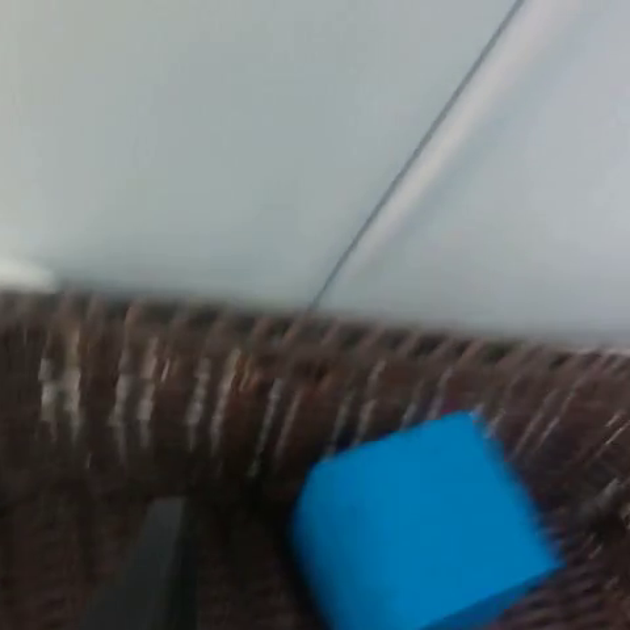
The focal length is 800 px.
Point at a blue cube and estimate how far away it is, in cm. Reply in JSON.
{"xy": [415, 528], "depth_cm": 21.5}
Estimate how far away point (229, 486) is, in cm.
26.2
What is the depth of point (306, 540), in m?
0.241
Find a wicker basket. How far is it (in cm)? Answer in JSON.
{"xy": [9, 427], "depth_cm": 22.9}
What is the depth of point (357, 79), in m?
0.247
